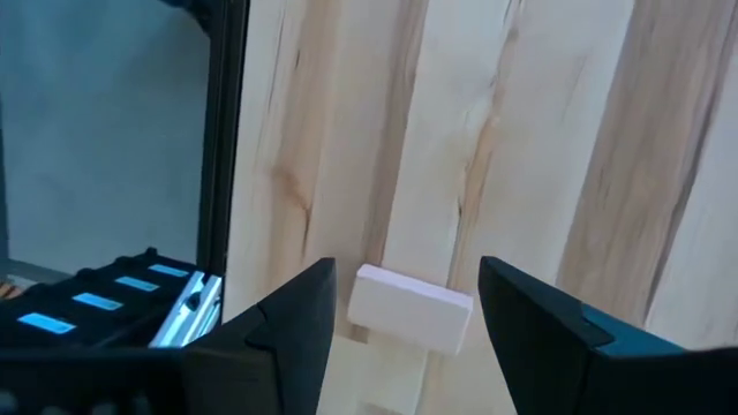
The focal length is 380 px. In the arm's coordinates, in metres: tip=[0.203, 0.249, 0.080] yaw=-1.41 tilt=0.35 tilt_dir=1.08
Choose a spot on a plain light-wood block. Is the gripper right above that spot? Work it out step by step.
Plain light-wood block: pixel (400, 306)
Spot straight below the gripper: (445, 219)
Error right in the image ≈ -0.019 m
Error up in the image ≈ -0.044 m
Image right, in the arm's axes = (cos(yaw), sin(yaw)) = (cos(-1.41), sin(-1.41)) = (0.160, -0.987)
Image up, in the arm's axes = (-sin(yaw), cos(yaw)) = (0.987, 0.160)
Move = error right × image right + error up × image up = -0.019 × (0.160, -0.987) + (-0.044) × (0.987, 0.160) = (-0.046, 0.012) m
New position = tip + move = (0.203, 0.249) + (-0.046, 0.012) = (0.157, 0.261) m
Length of the move = √((-0.046)² + 0.012²) = 0.048 m
Lined up (within 0.02 m)? 0.048 ≥ 0.02, so no
